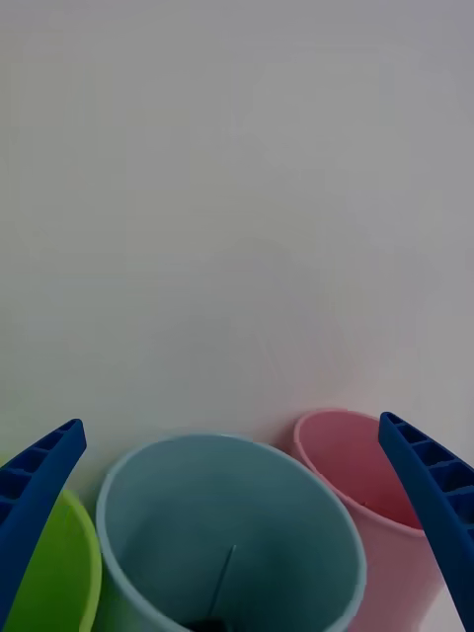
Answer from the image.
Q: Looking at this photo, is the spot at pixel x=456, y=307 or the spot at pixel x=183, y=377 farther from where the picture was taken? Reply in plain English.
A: The spot at pixel x=456, y=307, it's more distant.
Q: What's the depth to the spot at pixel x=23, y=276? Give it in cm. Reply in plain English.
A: It's roughly 21.9 cm from the lens.
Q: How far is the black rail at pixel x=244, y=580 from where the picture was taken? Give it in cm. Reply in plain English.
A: I don't see any black rail in this image.
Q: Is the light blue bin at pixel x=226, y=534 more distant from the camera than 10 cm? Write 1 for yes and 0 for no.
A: 1
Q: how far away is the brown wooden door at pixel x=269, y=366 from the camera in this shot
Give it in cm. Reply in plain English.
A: I can't spot any brown wooden door.
